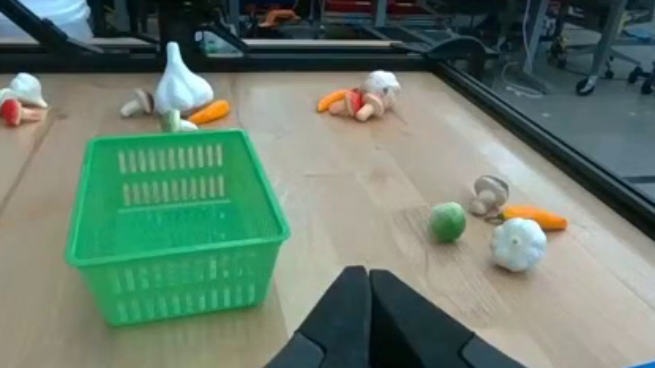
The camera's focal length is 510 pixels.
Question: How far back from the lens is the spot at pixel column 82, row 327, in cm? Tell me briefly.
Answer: Its depth is about 27.9 cm.

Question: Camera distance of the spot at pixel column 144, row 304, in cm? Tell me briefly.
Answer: 27.2 cm, roughly.

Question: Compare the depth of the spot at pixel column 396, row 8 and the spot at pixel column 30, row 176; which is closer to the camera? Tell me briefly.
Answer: The spot at pixel column 30, row 176, I think.

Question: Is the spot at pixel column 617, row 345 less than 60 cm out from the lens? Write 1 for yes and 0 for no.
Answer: 1

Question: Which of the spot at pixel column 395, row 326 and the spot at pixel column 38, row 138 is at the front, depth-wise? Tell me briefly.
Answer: It's the spot at pixel column 395, row 326.

